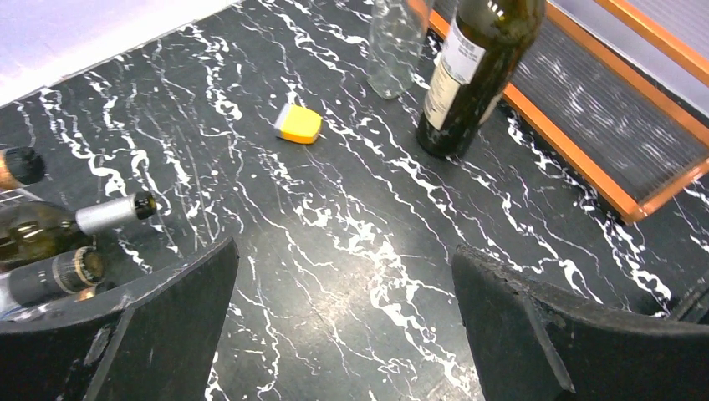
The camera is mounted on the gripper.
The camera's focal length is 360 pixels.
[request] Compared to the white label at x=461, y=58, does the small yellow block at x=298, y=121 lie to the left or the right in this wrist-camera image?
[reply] Left
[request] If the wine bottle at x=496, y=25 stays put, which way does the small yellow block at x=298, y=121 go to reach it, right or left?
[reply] Right
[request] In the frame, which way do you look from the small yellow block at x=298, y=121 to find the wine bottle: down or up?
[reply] Up
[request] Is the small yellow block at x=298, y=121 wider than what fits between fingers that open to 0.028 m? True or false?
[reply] True
